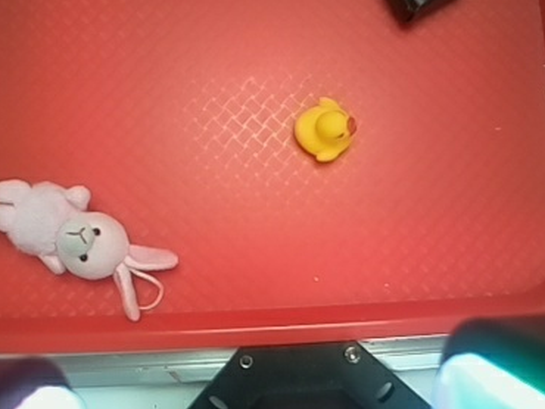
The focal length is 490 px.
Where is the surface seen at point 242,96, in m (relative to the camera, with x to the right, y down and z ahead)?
(-0.018, -0.065, 0.295)

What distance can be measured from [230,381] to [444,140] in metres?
0.190

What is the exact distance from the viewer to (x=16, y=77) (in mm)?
292

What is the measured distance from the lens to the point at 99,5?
29.8 centimetres

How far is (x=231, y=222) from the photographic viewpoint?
28.7cm

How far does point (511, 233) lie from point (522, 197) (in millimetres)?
23

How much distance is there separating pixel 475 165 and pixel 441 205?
1.30 inches

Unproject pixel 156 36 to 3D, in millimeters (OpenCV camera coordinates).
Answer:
(-71, -104, 297)

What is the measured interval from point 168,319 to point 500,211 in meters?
0.208

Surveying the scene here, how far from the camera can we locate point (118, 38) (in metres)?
0.296

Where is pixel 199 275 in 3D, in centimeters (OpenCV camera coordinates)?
(-4.3, 4.2, 28.3)

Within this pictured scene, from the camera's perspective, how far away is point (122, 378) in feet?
0.907

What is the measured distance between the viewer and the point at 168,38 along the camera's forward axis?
29.7cm

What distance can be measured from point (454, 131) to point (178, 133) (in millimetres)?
167

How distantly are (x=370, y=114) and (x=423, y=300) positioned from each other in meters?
0.117

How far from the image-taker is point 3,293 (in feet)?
0.910

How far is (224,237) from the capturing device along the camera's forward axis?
28.6 centimetres

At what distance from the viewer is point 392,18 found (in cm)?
30.4
